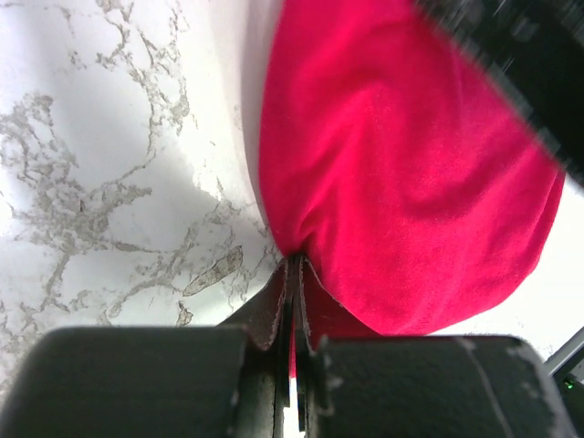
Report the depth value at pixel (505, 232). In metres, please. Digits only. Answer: 0.203
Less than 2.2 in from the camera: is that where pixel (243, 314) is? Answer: no
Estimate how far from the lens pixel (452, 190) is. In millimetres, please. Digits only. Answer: 171
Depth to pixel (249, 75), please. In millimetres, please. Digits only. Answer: 116
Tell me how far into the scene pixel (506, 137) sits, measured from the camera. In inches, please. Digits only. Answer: 6.9
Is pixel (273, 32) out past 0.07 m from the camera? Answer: yes
